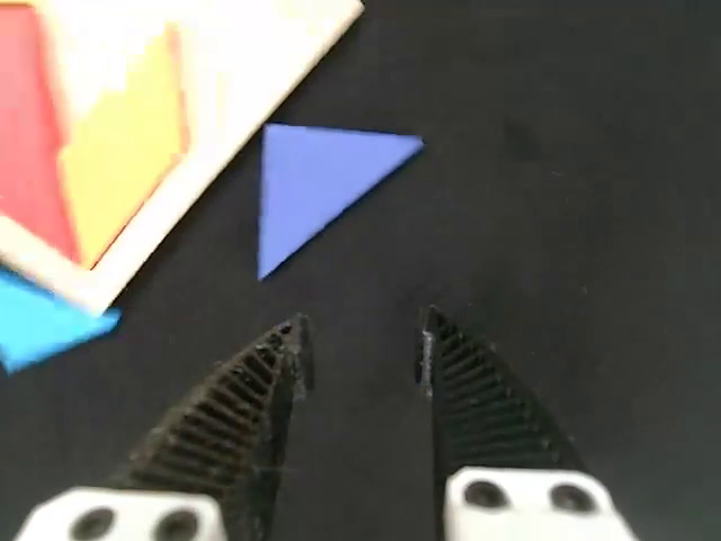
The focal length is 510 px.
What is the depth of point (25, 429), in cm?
18.0
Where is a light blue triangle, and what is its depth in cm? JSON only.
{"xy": [45, 321], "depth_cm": 16.9}
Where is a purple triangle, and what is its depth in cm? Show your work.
Pixel: (321, 186)
Edge pixels: (270, 124), (342, 212)
Size in pixels = sqrt((342 - 270)^2 + (212 - 124)^2) = 114 px
True size: about 3.7 cm
Depth = focal length * true size / size in pixels = 510 * 3.7 / 114 = 16.6 cm
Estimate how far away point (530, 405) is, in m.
0.097
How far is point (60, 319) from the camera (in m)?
0.169
